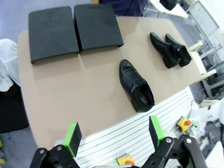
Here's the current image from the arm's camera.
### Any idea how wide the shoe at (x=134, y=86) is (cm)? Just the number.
10.5

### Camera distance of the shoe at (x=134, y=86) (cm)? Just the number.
53.3

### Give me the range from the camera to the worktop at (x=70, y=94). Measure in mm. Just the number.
511

